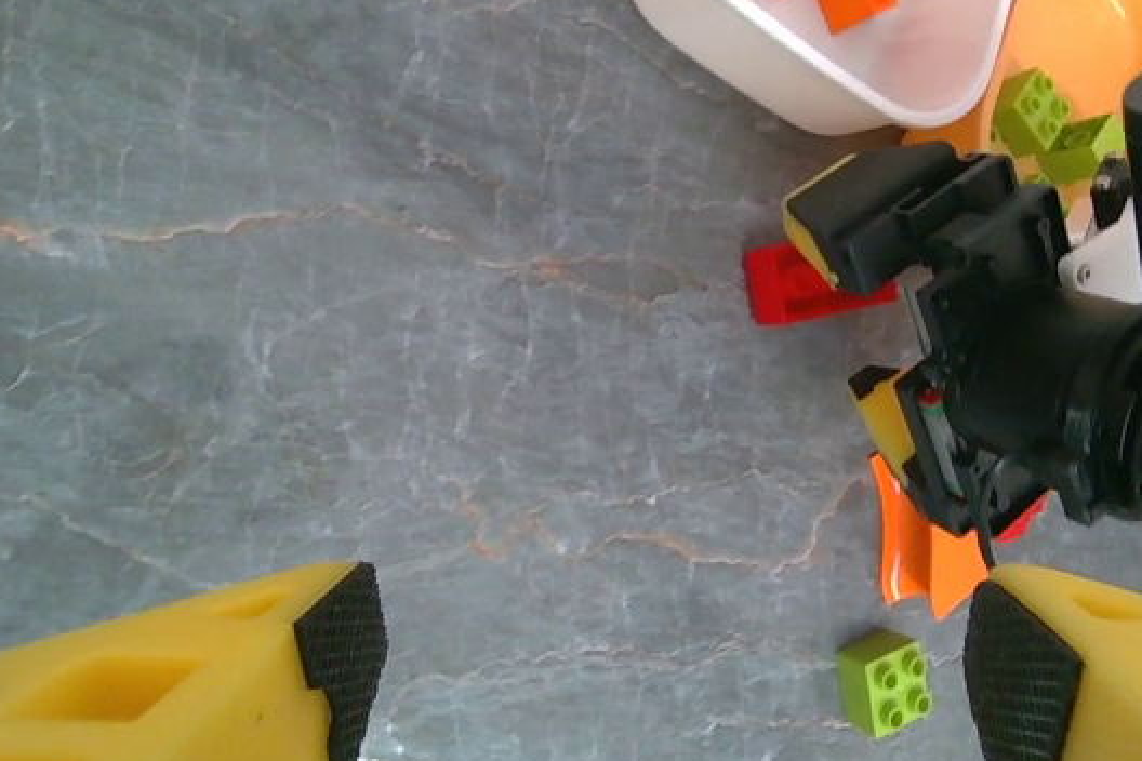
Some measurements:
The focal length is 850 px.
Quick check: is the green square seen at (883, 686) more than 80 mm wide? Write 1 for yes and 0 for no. 0
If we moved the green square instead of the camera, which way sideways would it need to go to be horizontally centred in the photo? left
